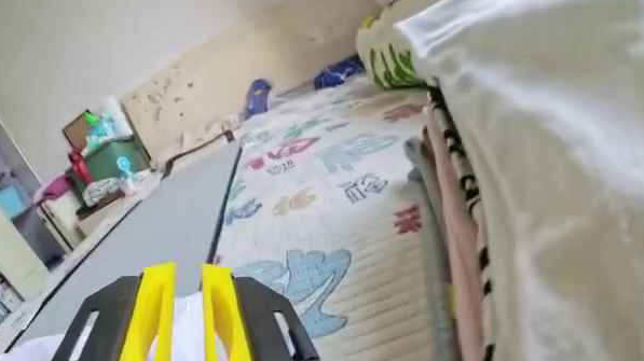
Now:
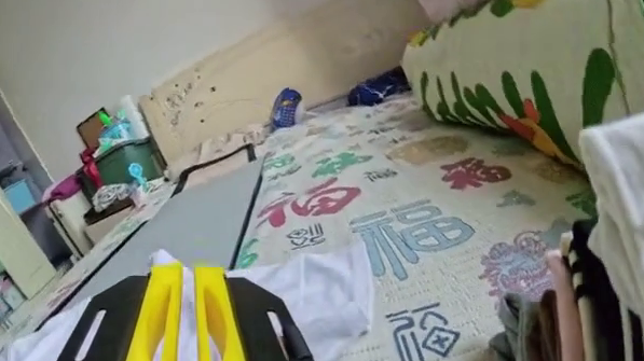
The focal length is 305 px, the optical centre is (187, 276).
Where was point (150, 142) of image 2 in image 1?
[134, 139]
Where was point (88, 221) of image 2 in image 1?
[80, 216]
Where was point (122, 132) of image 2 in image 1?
[107, 129]
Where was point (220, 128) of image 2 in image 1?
[199, 120]
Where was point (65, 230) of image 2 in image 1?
[57, 228]
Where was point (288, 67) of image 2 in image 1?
[258, 59]
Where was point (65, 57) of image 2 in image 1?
[47, 64]
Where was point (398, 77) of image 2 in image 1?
[356, 59]
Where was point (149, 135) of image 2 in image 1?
[133, 132]
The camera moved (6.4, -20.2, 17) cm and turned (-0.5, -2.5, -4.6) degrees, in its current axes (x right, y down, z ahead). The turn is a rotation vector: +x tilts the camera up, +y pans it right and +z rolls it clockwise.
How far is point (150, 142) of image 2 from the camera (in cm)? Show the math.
Match in image 1: (134, 139)
Lens distortion: too large to triangulate
Depth by eye ≈ 330.5 cm
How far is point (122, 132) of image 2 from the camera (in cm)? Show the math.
Match in image 1: (107, 129)
Lens distortion: too large to triangulate
Depth by eye ≈ 307.4 cm
